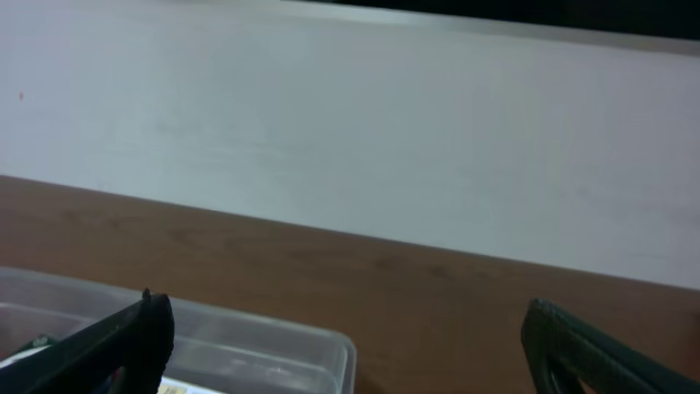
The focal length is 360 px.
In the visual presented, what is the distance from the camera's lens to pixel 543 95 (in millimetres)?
527

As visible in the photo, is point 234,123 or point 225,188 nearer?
point 234,123

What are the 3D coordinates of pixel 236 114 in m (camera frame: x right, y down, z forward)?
(-0.192, -0.142, 0.619)

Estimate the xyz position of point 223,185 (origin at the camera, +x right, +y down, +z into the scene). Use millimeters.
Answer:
(-232, -19, 670)

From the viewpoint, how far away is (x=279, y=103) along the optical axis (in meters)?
0.601

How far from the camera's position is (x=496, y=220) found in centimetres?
60.0

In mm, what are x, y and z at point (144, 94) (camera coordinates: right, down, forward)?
(-365, -182, 637)

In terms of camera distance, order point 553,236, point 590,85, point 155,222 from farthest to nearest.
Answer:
1. point 155,222
2. point 553,236
3. point 590,85

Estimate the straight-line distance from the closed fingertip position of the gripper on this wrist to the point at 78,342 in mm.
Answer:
58

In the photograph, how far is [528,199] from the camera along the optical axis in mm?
580

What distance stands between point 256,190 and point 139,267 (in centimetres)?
23.1

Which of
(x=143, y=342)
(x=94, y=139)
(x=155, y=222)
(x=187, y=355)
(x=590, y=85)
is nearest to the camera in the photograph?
(x=143, y=342)

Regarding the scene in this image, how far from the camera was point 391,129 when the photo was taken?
582 millimetres

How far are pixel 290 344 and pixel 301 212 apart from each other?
0.382 m

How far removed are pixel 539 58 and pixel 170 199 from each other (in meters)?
0.691

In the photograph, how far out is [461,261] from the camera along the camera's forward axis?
601mm

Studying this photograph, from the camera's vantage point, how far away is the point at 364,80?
1.855ft

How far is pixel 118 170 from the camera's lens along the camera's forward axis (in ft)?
2.297

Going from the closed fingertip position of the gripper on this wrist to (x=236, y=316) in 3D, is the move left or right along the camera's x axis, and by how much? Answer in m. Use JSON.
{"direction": "left", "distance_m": 0.091}

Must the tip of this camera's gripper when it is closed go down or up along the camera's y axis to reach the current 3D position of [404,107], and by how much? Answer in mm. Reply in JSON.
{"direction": "up", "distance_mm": 175}

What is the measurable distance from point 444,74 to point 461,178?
168 millimetres

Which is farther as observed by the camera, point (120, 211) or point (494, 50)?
point (120, 211)

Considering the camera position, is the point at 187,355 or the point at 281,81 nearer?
the point at 187,355

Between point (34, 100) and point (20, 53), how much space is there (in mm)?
84

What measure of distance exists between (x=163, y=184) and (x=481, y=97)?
60.0 cm

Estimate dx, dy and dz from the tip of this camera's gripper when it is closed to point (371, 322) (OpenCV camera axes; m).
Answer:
(0.030, 0.120, 0.338)

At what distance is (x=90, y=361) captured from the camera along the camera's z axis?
0.066m
